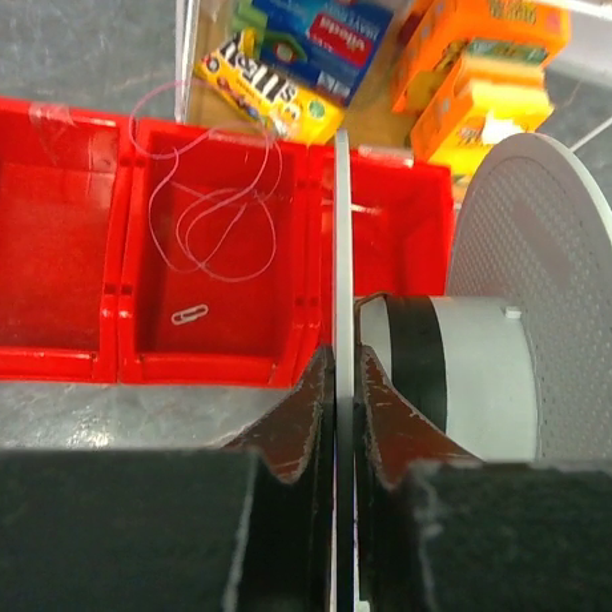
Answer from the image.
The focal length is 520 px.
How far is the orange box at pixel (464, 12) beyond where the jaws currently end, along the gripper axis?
Roughly 32.1 centimetres.

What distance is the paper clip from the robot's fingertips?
Roughly 28.9 centimetres.

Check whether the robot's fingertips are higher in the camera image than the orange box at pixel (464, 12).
No.

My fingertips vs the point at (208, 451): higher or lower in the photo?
Higher.

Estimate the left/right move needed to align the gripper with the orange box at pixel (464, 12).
Right by 8.7 centimetres.

